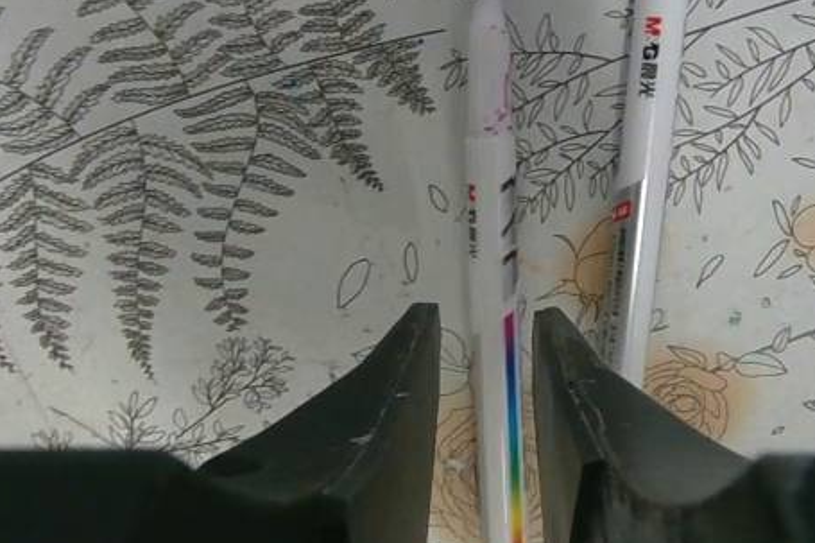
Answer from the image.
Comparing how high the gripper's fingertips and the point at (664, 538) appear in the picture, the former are higher.
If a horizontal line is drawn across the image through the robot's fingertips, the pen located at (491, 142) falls above it.
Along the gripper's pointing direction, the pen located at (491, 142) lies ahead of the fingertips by 3.3 cm.
